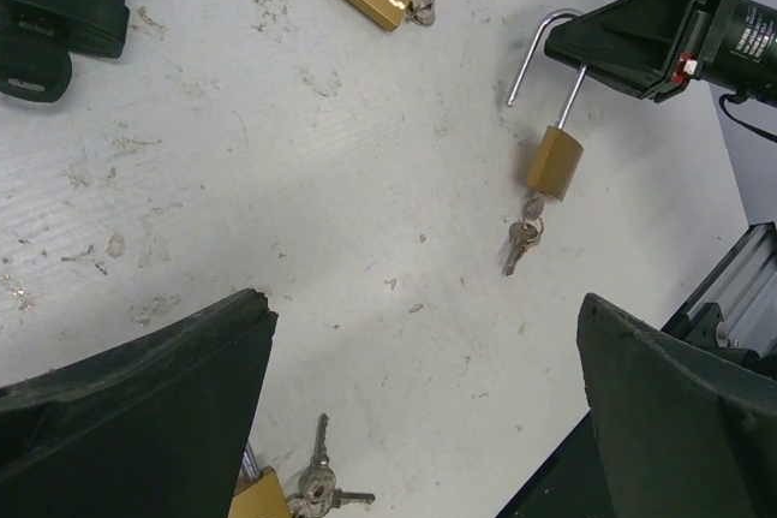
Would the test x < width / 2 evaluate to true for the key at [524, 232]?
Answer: no
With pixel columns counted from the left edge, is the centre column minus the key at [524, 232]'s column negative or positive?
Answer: negative
